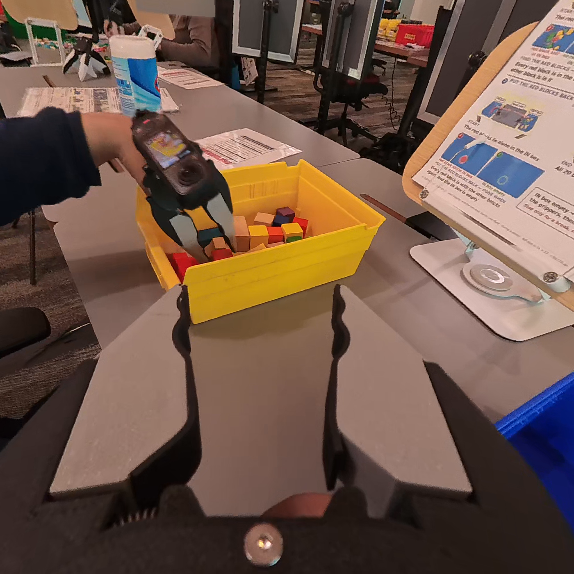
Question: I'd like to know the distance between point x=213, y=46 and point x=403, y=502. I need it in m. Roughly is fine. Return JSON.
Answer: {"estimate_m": 2.3}

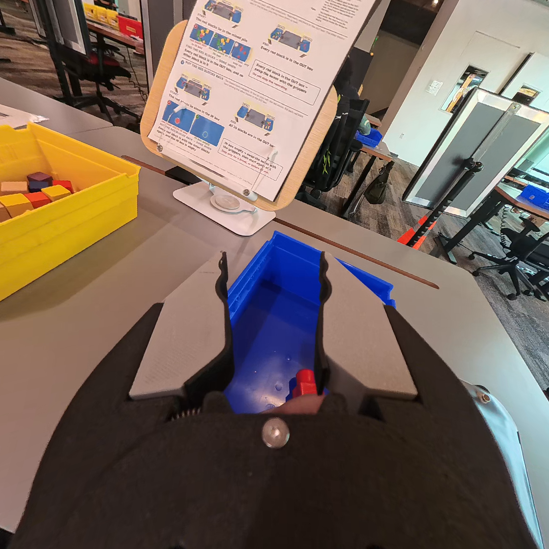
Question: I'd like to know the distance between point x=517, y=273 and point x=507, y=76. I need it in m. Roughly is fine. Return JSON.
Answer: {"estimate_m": 5.1}

